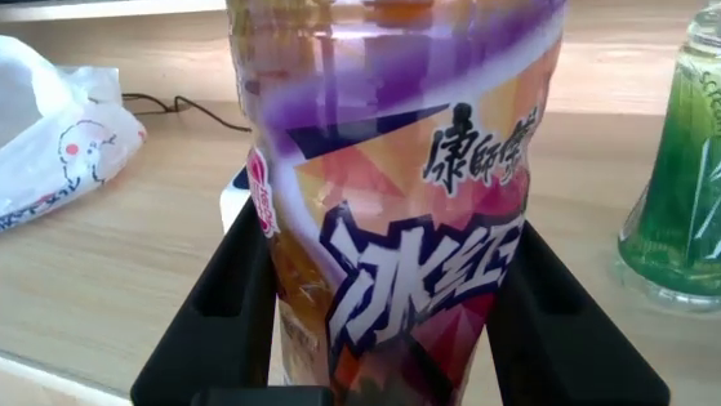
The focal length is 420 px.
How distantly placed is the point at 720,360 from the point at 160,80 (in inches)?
32.29

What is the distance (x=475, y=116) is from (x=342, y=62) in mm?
22

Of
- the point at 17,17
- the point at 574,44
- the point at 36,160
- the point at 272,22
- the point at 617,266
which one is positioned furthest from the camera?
the point at 17,17

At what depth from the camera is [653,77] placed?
1.724ft

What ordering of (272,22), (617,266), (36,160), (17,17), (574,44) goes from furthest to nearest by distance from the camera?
(17,17)
(574,44)
(36,160)
(617,266)
(272,22)

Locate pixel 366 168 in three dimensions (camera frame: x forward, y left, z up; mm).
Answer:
(69, -1, 6)

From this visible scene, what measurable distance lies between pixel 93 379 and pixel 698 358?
37.2cm

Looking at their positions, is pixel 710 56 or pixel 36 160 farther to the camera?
pixel 36 160

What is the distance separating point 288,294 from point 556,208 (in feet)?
1.172

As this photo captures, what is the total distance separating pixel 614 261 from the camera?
32.8 centimetres

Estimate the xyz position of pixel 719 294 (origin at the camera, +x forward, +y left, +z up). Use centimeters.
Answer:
(27.3, -22.6, -5.8)

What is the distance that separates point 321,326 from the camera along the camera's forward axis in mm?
88

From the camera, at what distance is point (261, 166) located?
0.259 feet

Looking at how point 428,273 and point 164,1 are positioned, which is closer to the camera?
point 428,273

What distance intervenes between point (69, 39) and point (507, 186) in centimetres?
92.8

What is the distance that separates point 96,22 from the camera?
71.5cm

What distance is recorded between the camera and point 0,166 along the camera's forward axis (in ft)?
1.334

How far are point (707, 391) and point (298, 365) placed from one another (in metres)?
0.252

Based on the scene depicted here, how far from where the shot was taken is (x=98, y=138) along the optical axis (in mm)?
463

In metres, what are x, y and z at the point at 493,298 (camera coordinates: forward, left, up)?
(0.095, -0.030, -0.021)

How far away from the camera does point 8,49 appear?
53.2cm

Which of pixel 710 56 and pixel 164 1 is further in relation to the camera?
pixel 164 1

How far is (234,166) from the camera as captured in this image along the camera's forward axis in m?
0.507
